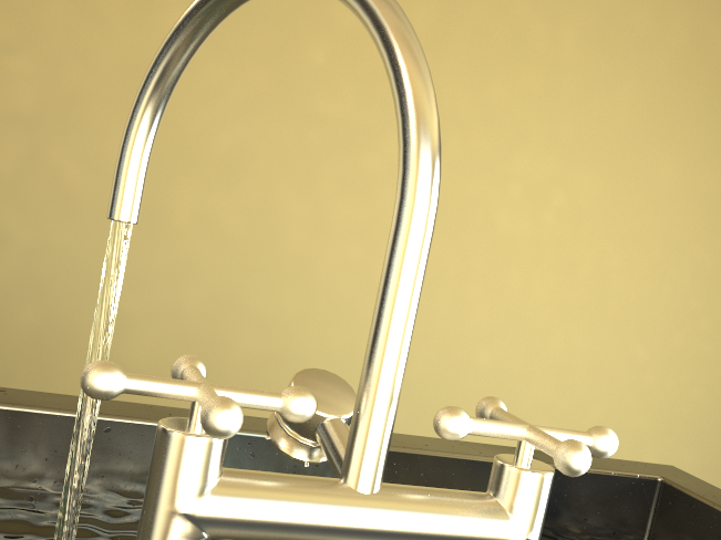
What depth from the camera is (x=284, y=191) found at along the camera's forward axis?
3827 millimetres

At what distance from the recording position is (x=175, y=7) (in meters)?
3.62

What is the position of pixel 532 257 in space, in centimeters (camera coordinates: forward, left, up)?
(421, -74, 5)

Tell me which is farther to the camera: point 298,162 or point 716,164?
point 716,164

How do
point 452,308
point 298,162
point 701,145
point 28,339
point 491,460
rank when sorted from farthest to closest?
point 701,145
point 452,308
point 298,162
point 28,339
point 491,460

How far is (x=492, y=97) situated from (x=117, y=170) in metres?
3.58

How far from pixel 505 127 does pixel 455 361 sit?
3.29 ft

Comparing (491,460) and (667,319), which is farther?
(667,319)

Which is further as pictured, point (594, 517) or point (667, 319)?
point (667, 319)

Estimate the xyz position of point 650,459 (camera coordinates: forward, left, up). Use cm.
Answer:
(453, -136, -89)

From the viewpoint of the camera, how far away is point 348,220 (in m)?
3.92

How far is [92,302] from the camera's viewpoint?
12.0 ft

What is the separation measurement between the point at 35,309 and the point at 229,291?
0.70m

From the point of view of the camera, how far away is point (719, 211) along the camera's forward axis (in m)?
4.49

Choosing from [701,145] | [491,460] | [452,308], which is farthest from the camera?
[701,145]

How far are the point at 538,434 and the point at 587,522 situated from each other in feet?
4.00

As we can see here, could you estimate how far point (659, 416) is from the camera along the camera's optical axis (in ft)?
14.8

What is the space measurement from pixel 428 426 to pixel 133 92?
5.87ft

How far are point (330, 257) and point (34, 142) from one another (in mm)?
1168

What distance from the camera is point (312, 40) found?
3.79 m

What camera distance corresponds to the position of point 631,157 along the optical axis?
430cm

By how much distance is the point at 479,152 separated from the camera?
4.07 metres

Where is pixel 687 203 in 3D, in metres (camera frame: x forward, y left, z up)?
(4.43, -1.49, 0.31)
